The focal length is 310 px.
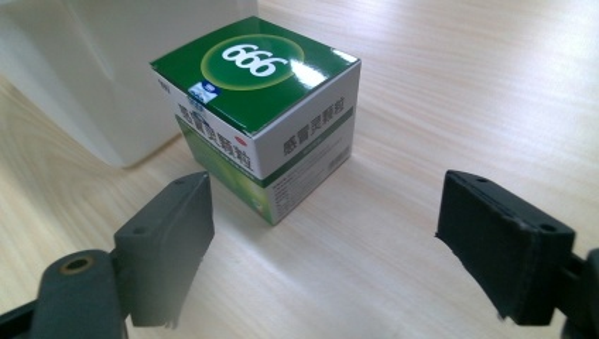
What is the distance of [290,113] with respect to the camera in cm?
13.3

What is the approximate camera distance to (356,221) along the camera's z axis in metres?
0.18

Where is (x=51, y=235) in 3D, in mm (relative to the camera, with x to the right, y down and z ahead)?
(-150, 40, 185)

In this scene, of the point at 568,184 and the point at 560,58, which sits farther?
the point at 560,58

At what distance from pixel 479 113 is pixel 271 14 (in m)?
0.25

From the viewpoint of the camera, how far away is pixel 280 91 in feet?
0.46

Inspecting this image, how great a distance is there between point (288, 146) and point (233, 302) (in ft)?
0.28

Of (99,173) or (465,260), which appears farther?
(99,173)

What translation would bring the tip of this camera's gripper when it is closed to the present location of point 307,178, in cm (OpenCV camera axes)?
(-0.4, -0.1, 6.6)

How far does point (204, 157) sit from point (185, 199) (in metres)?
0.12

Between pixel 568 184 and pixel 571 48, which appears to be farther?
pixel 571 48

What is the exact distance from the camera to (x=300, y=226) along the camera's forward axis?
18.0 centimetres

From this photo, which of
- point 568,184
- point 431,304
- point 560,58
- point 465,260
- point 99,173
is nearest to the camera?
point 465,260

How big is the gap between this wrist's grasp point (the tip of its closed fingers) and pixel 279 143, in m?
0.04

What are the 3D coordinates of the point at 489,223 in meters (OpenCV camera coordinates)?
(0.048, 0.014, 0.076)

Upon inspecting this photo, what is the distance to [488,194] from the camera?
7.9cm

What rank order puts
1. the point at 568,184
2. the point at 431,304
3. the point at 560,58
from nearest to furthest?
1. the point at 431,304
2. the point at 568,184
3. the point at 560,58

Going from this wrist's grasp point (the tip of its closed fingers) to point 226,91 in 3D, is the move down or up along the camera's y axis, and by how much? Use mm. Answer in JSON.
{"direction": "up", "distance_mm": 43}

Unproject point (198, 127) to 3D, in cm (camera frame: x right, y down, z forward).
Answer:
(-5.4, -2.2, 16.5)

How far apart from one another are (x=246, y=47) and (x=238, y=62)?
1.5 cm

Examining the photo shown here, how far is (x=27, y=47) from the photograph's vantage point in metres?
0.14

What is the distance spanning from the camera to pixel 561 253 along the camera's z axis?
6.4cm

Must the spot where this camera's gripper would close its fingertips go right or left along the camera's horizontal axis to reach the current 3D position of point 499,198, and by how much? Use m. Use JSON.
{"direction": "right", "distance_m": 0.042}

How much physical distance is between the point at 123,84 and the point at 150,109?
0.03 metres

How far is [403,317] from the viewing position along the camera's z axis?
0.15 metres

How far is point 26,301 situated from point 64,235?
38mm

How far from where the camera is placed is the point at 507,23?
309 mm
